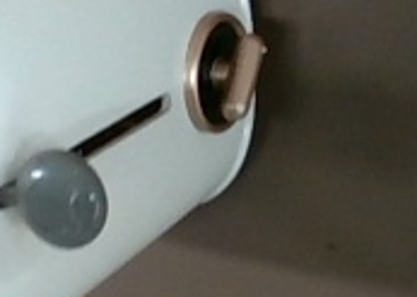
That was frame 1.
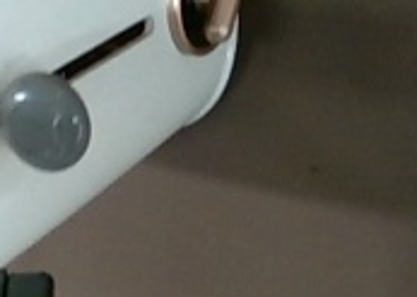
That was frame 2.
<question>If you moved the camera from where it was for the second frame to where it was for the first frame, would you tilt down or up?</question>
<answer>Up.</answer>
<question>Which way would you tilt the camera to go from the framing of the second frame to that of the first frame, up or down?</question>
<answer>Up.</answer>
